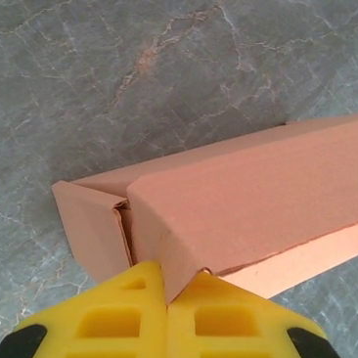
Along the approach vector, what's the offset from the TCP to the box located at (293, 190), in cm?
3.0 cm.
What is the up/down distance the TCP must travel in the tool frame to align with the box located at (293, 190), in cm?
Up by 0.8 cm.
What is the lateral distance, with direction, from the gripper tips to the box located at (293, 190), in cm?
Right by 3.9 cm.
